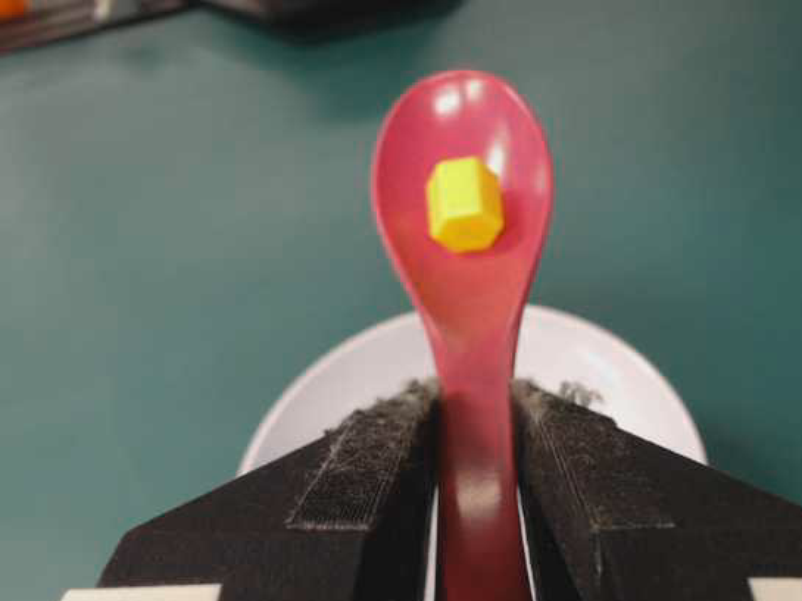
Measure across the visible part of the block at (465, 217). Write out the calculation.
Actual span ~ 1.5 cm
Edges: (461, 159), (468, 253)
Span in pixels = sqrt((468 - 461)**2 + (253 - 159)**2) = 94 px
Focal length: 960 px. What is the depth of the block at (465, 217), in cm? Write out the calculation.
Depth = focal length * actual span / span in pixels = 960 * 1.5 / 94 = 15.3 cm
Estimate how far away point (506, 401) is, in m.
0.14
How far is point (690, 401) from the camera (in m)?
0.38
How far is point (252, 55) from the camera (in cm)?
54.9
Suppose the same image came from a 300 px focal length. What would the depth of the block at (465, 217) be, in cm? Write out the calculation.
Depth = focal length * actual span / span in pixels = 300 * 1.5 / 94 = 4.8 cm
